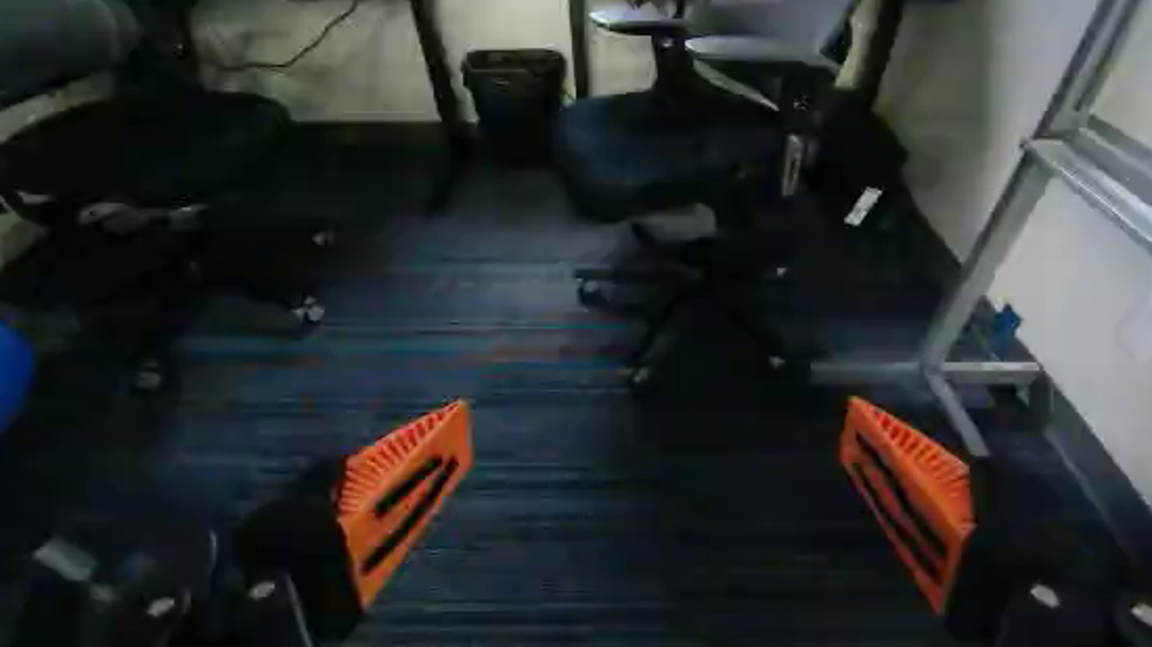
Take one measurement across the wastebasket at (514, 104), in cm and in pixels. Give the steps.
Real span ≈ 43.4 cm
Endpoints: (514, 51), (514, 164)
Span in pixels = 164 − 51 = 113 px
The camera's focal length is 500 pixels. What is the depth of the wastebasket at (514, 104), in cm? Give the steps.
Distance from the camera = focal length × real span / span in pixels = 500 × 43.4 / 113 = 192.0 cm
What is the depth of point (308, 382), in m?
1.250
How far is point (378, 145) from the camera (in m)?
2.235
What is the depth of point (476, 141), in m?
2.251
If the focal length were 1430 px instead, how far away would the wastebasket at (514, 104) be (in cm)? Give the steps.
Distance from the camera = focal length × real span / span in pixels = 1430 × 43.4 / 113 = 549.2 cm
